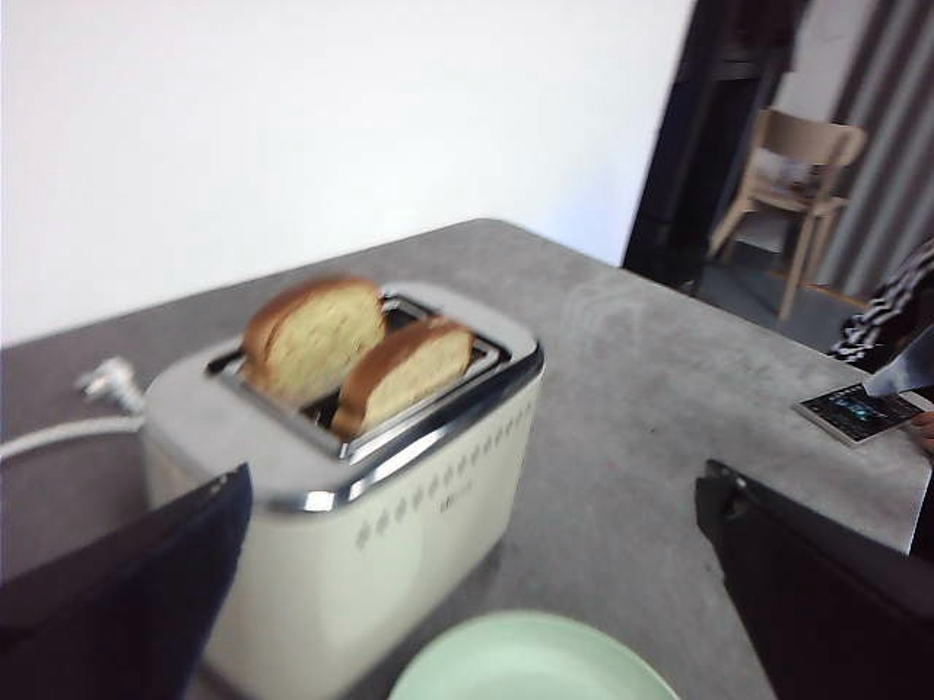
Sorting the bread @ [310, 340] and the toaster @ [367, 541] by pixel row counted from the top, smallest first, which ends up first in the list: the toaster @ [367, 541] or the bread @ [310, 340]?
the bread

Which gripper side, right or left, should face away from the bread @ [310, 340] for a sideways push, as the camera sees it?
right

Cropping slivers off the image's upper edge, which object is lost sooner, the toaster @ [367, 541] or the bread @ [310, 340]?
the bread

